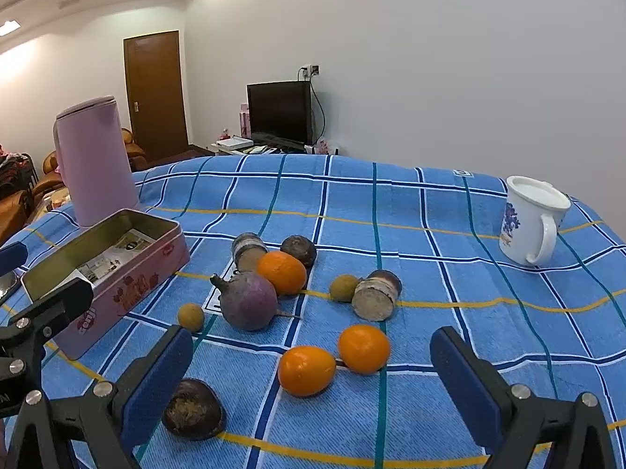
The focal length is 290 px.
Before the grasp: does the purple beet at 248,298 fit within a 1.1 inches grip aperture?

nope

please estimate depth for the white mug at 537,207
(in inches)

10.3 inches

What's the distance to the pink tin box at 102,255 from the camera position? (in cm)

34.0 centimeters

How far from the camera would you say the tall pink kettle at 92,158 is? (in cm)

35.9 centimeters

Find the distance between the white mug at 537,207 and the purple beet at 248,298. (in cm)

33.2 centimeters

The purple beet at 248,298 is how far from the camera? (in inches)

8.6 inches

